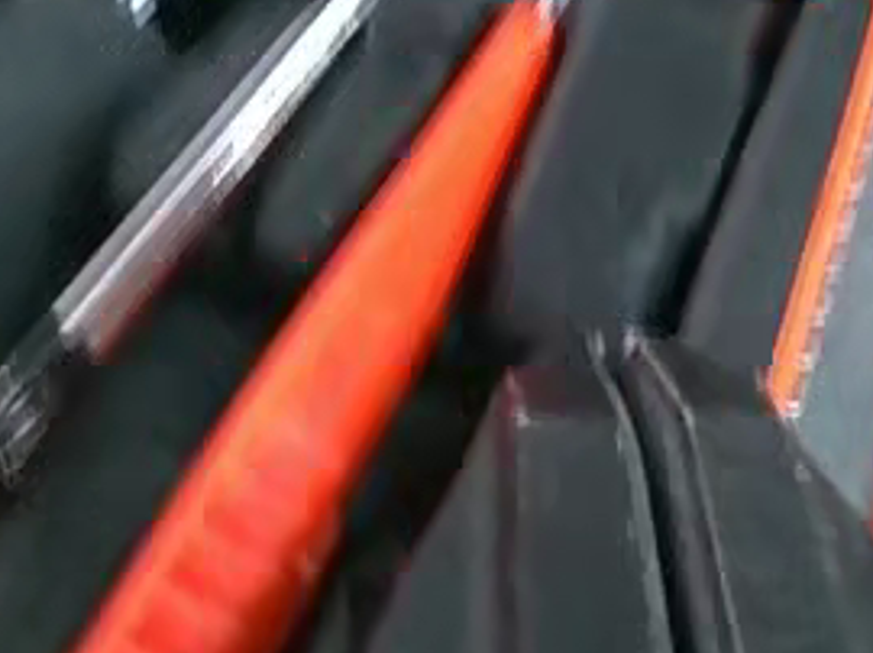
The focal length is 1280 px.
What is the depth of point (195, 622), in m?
0.083
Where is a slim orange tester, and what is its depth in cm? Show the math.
Position in the image: (260, 609)
Endpoints: (192, 465), (327, 549)
Size in the image = sqrt((327 - 192)**2 + (549 - 465)**2) = 159 px
Real size ~ 1.1 cm
Depth = focal length * real size / size in the image = 1280 * 1.1 / 159 = 8.9 cm
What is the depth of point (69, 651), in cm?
8.6
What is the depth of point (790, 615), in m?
0.061
